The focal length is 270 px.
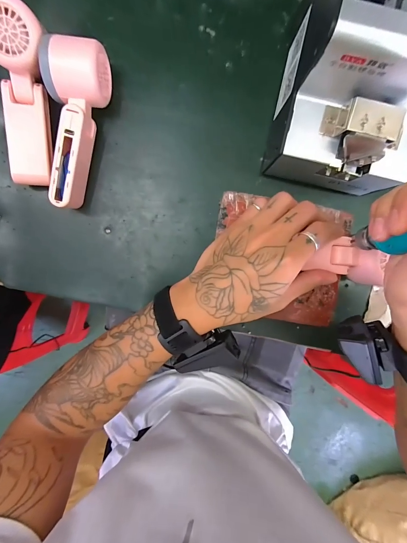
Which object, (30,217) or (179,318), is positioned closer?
(179,318)

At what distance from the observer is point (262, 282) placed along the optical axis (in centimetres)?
23.3

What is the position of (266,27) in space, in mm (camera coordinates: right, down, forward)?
(71, -275, 303)

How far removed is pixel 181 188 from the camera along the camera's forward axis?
1.062 feet

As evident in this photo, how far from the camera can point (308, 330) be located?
1.133 feet

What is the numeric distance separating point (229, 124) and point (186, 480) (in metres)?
0.391

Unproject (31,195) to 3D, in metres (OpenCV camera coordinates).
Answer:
(-0.208, -0.092, 0.325)

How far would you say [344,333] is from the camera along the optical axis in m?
0.250

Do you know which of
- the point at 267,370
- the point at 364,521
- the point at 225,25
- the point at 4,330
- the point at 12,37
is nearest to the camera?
the point at 12,37

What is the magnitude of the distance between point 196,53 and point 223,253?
241mm

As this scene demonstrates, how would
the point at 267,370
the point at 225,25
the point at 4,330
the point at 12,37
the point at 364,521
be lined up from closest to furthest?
the point at 12,37, the point at 225,25, the point at 267,370, the point at 4,330, the point at 364,521

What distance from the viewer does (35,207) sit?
1.064 ft

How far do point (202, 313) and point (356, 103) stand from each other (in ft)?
0.719

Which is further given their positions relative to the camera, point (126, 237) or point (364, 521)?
point (364, 521)

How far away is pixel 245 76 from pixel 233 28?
0.049 meters

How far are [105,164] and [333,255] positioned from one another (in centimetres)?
27.7

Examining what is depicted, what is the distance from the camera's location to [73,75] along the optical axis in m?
0.263

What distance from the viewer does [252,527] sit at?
0.775 feet

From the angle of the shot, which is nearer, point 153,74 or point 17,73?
point 17,73

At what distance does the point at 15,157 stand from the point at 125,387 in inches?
10.81

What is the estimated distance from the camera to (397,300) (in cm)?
18.9

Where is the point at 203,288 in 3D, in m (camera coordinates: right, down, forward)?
(0.000, 0.016, 0.252)

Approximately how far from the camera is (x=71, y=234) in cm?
32.8
